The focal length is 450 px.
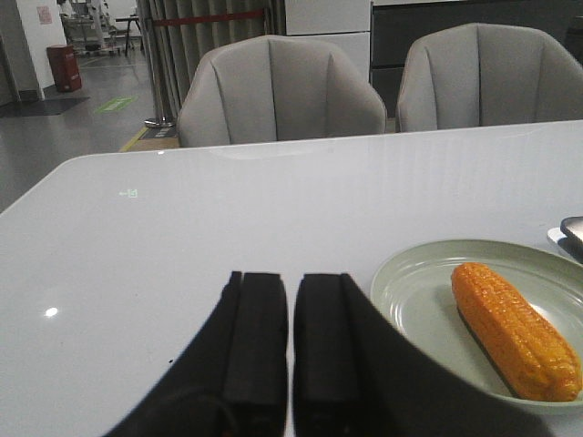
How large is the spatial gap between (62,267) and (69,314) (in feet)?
0.31

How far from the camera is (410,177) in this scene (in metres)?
0.67

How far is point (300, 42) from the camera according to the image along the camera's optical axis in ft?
3.67

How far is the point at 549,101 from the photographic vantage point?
1.09 metres

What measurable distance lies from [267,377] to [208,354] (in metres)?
0.01

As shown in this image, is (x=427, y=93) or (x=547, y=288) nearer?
(x=547, y=288)

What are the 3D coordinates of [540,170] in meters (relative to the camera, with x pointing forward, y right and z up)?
(0.663, 0.365, 0.041)

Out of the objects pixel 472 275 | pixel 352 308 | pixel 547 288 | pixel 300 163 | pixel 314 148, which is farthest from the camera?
pixel 314 148

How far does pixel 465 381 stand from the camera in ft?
0.24

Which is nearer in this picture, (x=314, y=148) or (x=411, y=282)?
(x=411, y=282)

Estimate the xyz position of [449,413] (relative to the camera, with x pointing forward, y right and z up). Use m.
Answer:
(0.064, 0.022, -0.030)

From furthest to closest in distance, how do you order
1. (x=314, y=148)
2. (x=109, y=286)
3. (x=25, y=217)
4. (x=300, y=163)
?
1. (x=314, y=148)
2. (x=300, y=163)
3. (x=25, y=217)
4. (x=109, y=286)

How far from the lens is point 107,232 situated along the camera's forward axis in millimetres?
561

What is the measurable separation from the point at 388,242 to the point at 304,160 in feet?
0.99

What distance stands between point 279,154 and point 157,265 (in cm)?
37.3

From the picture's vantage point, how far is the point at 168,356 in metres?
0.36

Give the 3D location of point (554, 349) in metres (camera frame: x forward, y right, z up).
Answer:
(0.285, 0.166, -0.096)

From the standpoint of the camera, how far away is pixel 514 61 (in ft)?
3.68

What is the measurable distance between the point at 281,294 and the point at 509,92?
1.20m

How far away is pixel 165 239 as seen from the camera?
0.54m

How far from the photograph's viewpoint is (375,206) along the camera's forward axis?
587 mm

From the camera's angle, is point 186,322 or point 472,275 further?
point 186,322

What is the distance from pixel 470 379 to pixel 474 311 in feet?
0.15
